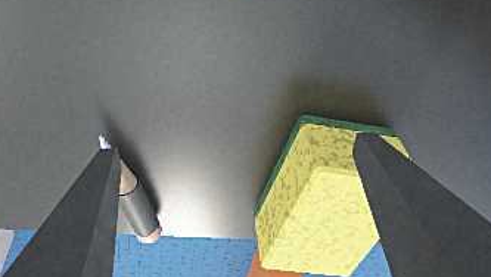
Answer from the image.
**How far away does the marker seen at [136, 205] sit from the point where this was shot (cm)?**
That's 25 cm.

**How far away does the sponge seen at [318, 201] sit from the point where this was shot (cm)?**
That's 22 cm.

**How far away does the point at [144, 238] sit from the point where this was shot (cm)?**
That's 27 cm.

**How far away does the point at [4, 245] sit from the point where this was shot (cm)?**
That's 168 cm.

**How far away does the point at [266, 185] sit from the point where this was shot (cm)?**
That's 27 cm.

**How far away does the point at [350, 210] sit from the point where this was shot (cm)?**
That's 23 cm.

